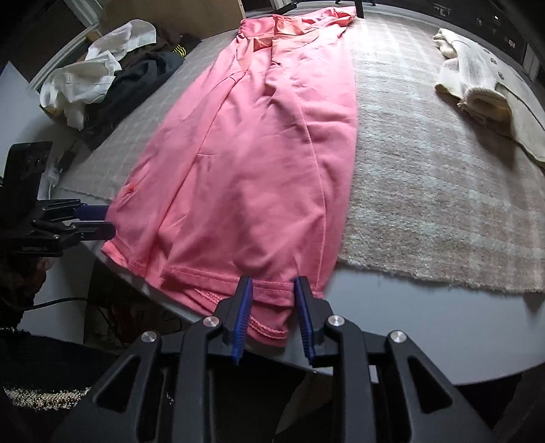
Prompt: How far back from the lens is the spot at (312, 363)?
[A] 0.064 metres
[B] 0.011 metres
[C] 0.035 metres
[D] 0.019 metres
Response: [A]

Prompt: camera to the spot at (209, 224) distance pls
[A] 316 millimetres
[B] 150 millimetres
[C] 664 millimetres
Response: [B]

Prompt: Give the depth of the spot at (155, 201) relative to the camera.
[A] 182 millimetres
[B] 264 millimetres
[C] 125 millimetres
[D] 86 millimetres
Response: [A]

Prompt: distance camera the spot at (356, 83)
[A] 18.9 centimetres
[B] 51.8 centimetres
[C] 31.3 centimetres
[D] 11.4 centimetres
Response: [A]

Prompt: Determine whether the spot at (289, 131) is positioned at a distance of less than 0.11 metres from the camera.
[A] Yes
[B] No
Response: [B]

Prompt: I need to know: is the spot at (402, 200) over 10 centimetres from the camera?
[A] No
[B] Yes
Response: [B]

